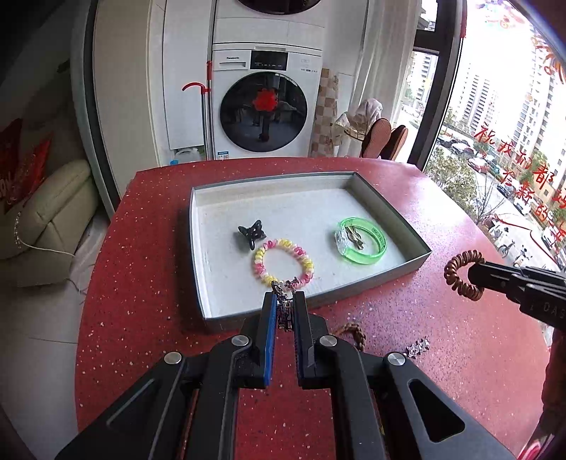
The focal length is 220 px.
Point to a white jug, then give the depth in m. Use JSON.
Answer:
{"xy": [186, 156], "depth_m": 1.128}

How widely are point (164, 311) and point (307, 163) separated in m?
0.407

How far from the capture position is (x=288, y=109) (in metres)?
1.082

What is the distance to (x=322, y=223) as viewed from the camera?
12.46 inches

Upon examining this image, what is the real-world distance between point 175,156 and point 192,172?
92.8 cm

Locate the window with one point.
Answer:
(502, 142)

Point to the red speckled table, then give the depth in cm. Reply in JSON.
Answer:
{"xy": [426, 357], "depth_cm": 18.4}

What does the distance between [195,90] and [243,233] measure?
3.539 ft

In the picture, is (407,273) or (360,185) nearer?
(407,273)

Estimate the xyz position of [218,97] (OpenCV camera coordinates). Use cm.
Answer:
(-35.3, -76.5, 93.3)

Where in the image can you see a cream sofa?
(53,212)

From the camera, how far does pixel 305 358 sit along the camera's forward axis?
7.4 centimetres

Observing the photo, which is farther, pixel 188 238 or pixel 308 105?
pixel 308 105

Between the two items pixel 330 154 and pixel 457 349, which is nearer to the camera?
pixel 457 349

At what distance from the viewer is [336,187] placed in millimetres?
392

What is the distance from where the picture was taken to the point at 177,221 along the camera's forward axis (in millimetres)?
300

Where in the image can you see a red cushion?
[24,165]

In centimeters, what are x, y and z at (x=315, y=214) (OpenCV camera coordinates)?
(4.6, -4.3, 33.2)

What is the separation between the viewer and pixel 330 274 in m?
0.254

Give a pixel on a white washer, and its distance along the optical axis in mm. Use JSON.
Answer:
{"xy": [264, 103], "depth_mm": 1013}

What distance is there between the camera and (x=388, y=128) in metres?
0.837

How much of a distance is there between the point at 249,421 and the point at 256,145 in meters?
1.297

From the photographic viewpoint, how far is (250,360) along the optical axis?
0.073m
